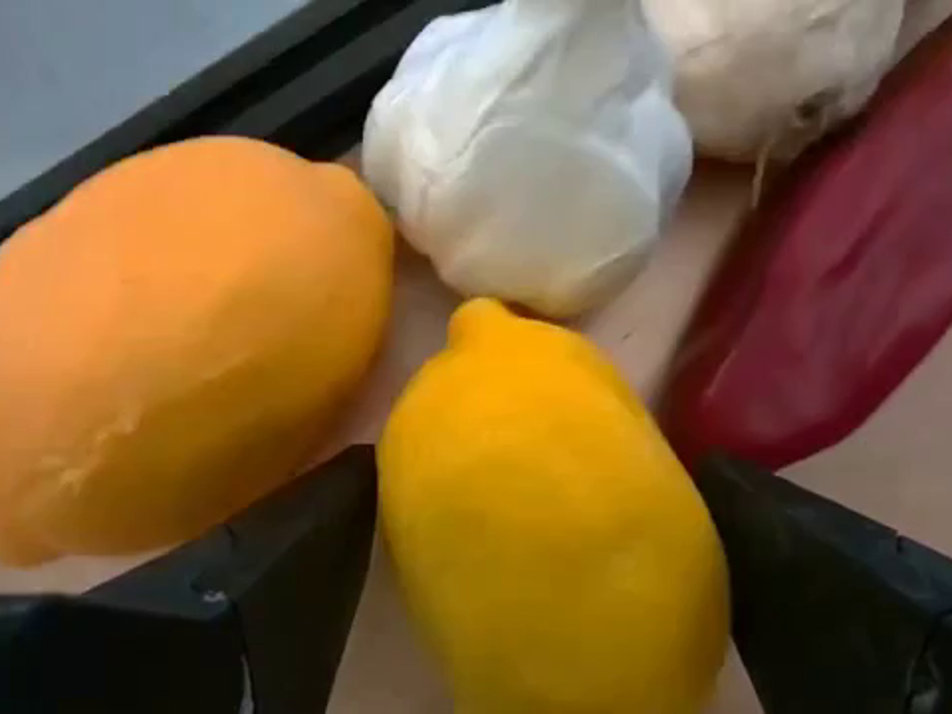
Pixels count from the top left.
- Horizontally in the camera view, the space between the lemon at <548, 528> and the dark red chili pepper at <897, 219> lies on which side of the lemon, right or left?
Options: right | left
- right
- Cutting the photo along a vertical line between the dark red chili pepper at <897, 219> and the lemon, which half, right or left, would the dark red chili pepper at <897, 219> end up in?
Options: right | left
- right
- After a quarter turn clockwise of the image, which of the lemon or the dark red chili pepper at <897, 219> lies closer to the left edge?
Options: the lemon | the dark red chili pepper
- the lemon
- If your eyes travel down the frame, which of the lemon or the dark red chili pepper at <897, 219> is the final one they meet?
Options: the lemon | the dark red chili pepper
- the lemon
